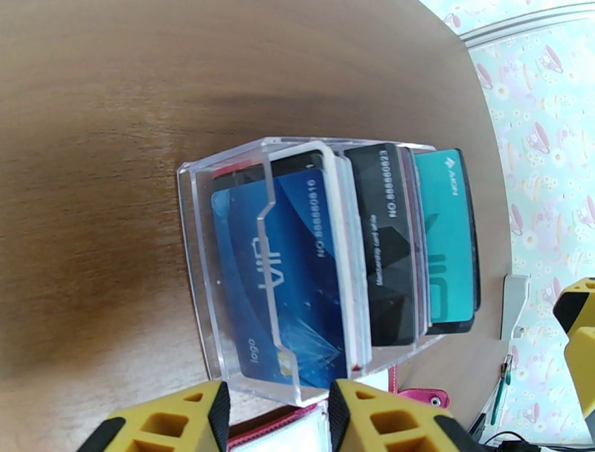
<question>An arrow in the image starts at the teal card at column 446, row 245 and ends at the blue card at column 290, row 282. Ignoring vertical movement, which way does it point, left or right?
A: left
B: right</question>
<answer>A: left</answer>
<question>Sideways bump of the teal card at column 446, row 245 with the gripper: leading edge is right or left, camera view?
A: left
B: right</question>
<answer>B: right</answer>
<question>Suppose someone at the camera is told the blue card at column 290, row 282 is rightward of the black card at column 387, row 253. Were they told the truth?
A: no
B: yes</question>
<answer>A: no</answer>
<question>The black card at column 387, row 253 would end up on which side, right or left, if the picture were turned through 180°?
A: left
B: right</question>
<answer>A: left</answer>
